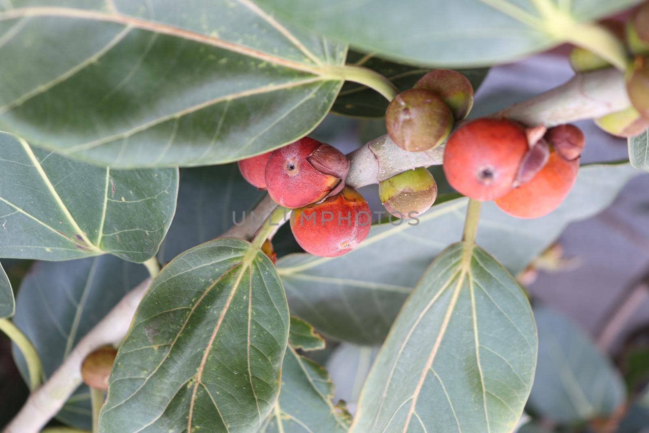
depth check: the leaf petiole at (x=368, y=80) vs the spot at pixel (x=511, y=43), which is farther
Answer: leaf petiole at (x=368, y=80)
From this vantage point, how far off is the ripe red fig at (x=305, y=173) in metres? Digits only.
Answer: 0.152
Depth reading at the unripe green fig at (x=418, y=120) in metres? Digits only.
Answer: 0.137
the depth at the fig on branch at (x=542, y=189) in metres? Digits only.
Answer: 0.135
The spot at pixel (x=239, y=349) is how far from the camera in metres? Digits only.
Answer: 0.168
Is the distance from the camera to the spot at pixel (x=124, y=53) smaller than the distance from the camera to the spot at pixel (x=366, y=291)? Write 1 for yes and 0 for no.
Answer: 1
